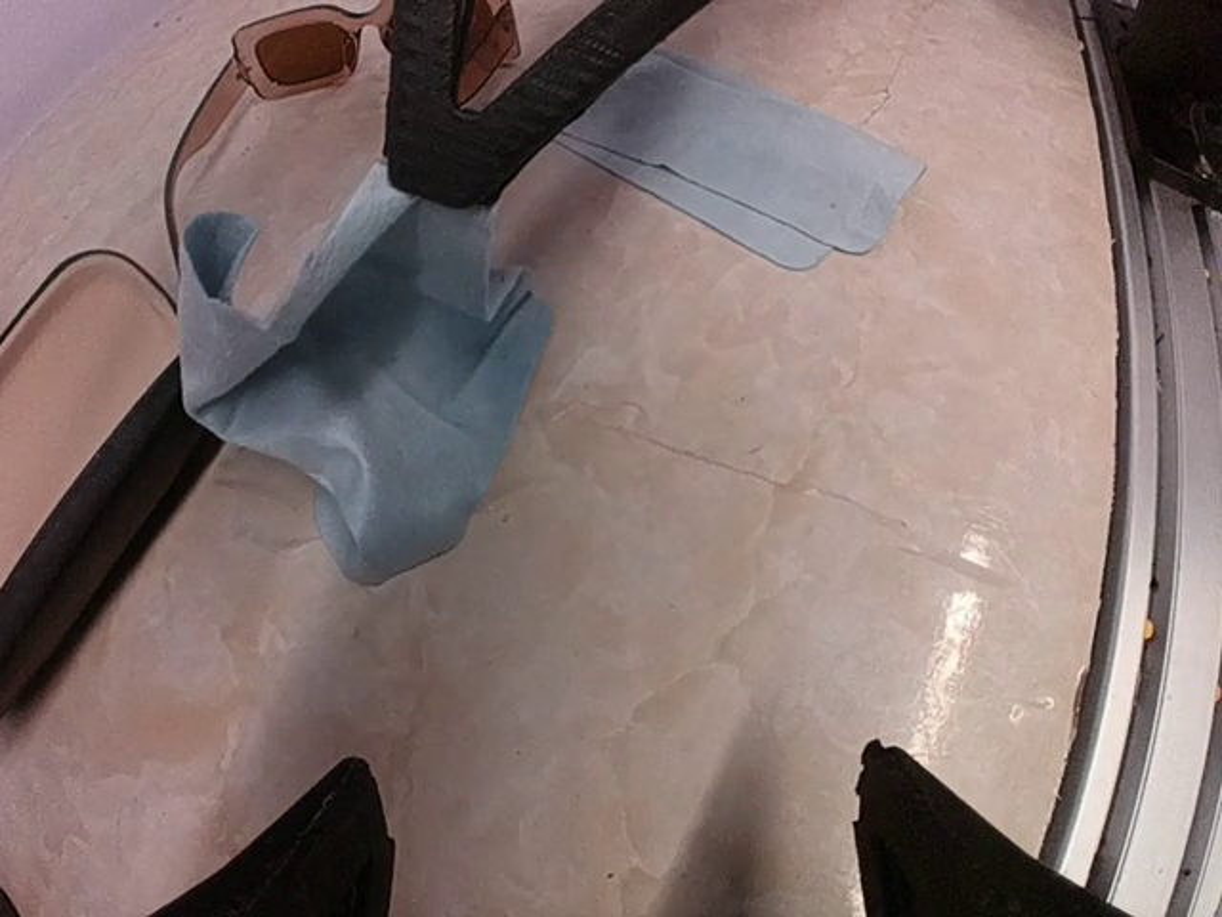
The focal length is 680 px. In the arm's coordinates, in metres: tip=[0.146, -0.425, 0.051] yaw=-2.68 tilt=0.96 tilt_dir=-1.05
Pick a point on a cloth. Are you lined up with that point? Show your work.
Cloth: pixel (787, 180)
Where the gripper would land if lowered straight down: (641, 794)
Offset right in the image ≈ 0.058 m
Offset up in the image ≈ 0.179 m
Image right, in the arm's axes = (cos(yaw), sin(yaw)) = (cos(-2.68), sin(-2.68)) = (-0.895, -0.445)
Image up, in the arm's axes = (-sin(yaw), cos(yaw)) = (0.445, -0.895)
Move = offset right × image right + offset up × image up = 0.058 × (-0.895, -0.445) + 0.179 × (0.445, -0.895) = (0.028, -0.186) m
New position = tip + move = (0.146, -0.425) + (0.028, -0.186) = (0.174, -0.611) m
Distance to move = √(0.028² + (-0.186)²) = 0.188 m
Lined up (within 0.02 m)? 0.188 ≥ 0.02, so no
